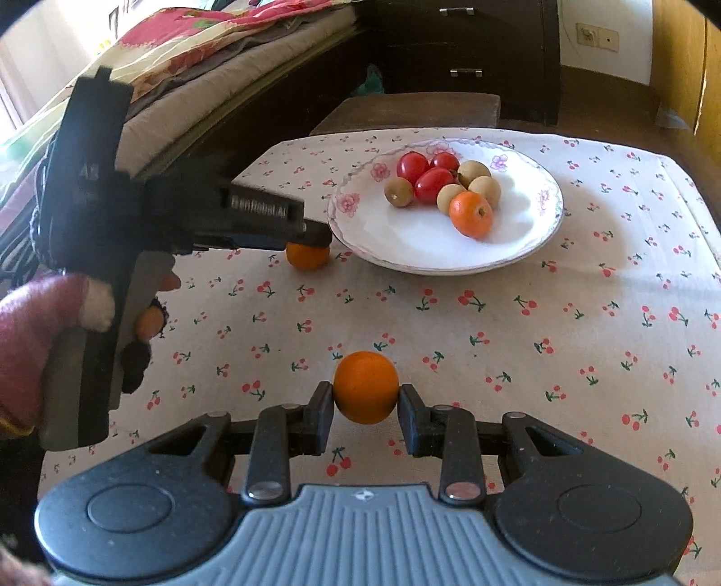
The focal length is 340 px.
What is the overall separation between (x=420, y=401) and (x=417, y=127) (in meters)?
0.391

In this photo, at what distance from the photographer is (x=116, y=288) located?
12.2cm

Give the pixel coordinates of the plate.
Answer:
(518, 253)

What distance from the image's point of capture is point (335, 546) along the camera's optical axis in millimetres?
43

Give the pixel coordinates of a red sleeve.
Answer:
[27,334]

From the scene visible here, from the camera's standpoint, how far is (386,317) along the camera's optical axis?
8.66 inches

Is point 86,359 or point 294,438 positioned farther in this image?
point 86,359

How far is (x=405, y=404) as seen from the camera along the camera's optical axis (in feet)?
0.384

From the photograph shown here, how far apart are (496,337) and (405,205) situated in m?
0.138

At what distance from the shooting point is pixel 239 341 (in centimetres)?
23.5

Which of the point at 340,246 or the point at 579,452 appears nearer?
the point at 579,452

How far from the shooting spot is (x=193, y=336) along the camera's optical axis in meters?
0.248

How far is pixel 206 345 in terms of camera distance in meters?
0.240

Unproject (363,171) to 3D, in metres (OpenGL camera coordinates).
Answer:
(-0.001, 0.128, -0.285)

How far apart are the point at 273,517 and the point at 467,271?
0.162 metres

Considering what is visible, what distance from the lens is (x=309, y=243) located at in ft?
0.752

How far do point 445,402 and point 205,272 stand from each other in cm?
24.4

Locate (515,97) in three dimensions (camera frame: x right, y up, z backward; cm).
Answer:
(43.3, 61.7, -74.2)
